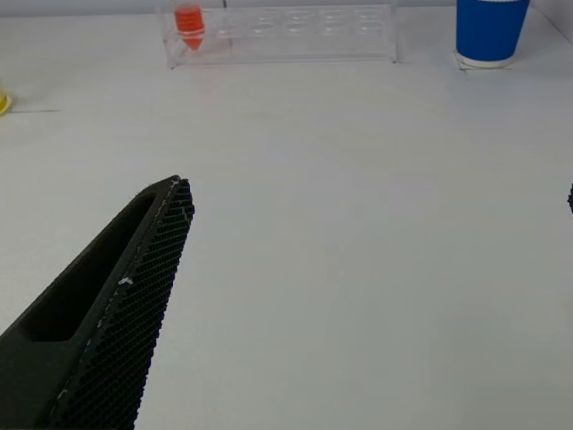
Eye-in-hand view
Query: Can you tell how far the spot at (470, 91) is from the camera?
1: 22.4 centimeters
2: 45.0 centimeters
3: 11.1 centimeters
Result: 2
Query: Estimate the camera's range to the blue paper cup at (493, 15).
1: 16.7 centimeters
2: 27.2 centimeters
3: 44.2 centimeters
Result: 3
Query: Quick one: depth of the spot at (570, 173)?
1: 15.8 centimeters
2: 34.4 centimeters
Result: 2
